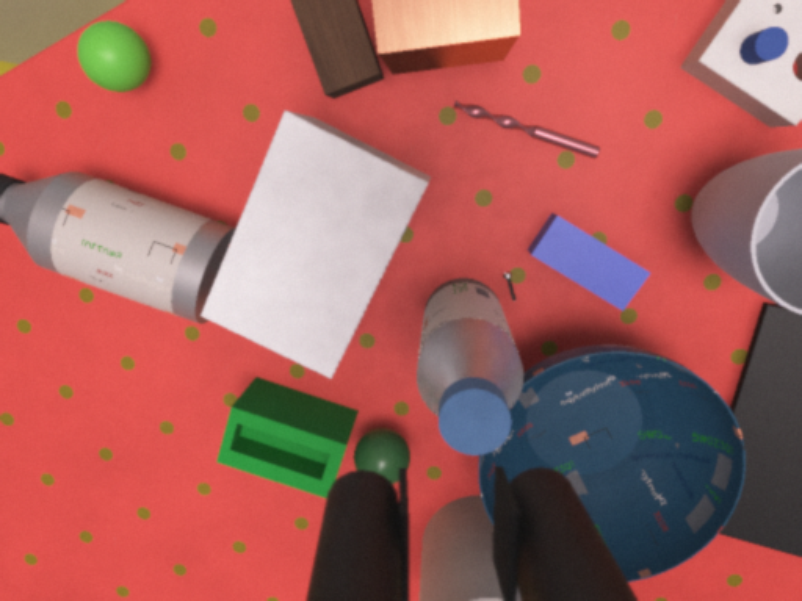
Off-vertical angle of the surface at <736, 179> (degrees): 6 deg
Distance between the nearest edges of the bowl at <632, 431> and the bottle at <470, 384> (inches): 0.4 in
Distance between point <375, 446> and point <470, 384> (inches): 6.5 in
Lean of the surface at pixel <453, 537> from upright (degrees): 0 deg
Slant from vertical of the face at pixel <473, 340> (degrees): 23 deg
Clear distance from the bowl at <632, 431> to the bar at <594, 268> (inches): 1.0 in
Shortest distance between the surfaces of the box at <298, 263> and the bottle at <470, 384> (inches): 1.4 in
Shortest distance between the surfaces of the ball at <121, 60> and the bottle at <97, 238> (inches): 2.1 in
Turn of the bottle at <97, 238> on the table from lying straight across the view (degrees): 19 deg
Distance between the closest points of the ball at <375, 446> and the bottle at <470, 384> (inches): 2.6 in
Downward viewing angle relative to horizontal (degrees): 75 deg
